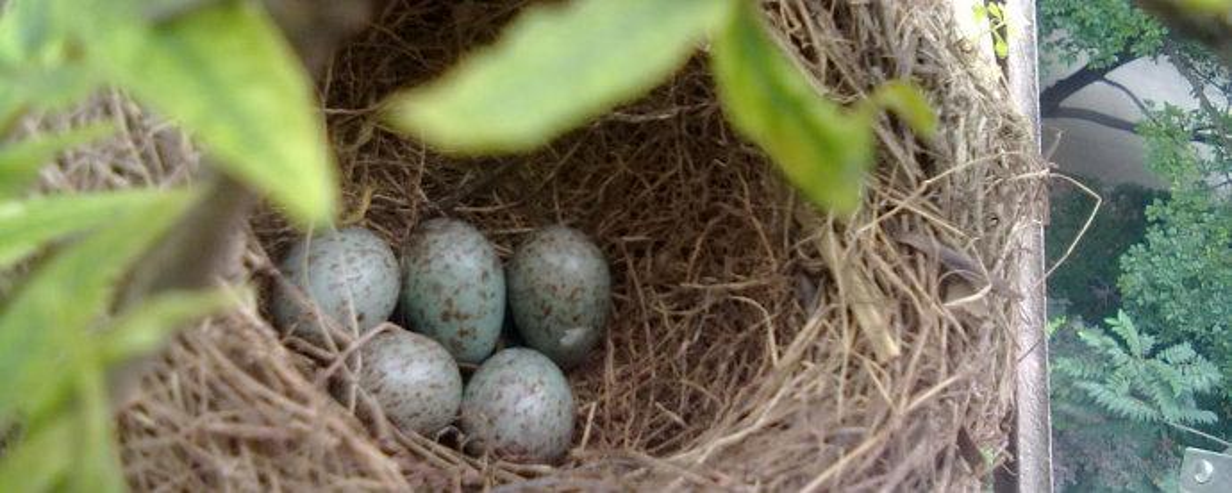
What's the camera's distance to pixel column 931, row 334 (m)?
0.338m
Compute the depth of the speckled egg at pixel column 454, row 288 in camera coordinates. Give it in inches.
14.9in
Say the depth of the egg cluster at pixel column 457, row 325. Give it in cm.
38.1cm
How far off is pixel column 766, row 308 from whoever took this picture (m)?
0.364m
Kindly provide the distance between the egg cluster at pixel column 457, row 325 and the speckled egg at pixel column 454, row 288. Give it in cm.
0.8cm
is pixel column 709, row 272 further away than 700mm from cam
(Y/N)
N
